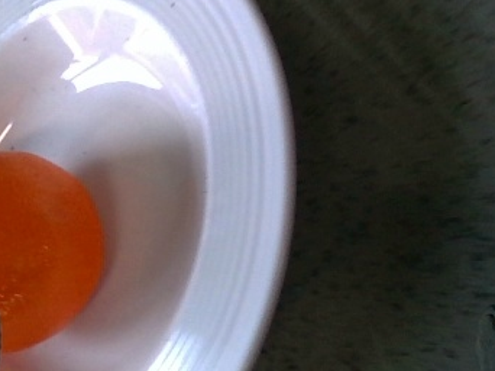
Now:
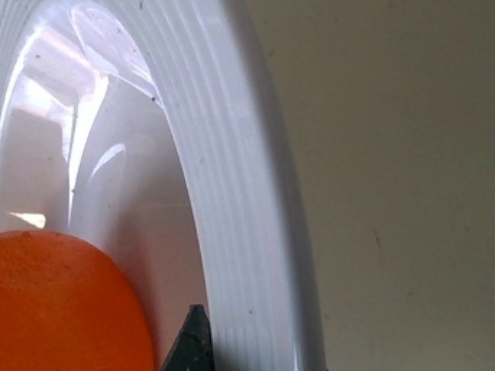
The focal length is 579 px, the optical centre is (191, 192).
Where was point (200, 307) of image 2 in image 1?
on the gripper
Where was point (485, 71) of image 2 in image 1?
out of view
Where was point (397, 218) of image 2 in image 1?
out of view
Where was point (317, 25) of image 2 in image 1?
out of view
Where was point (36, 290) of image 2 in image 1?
out of view
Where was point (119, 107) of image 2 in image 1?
out of view
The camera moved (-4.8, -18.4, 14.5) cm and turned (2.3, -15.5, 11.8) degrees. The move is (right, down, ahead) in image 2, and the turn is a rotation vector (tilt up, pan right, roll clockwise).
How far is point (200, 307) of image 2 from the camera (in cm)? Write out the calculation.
In image 1: it moves with the camera, so can't triangulate
Estimated depth ≈ 9.6 cm
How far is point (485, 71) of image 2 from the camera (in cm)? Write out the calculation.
In image 1: out of view, so can't triangulate
Estimated depth ≈ 12.6 cm
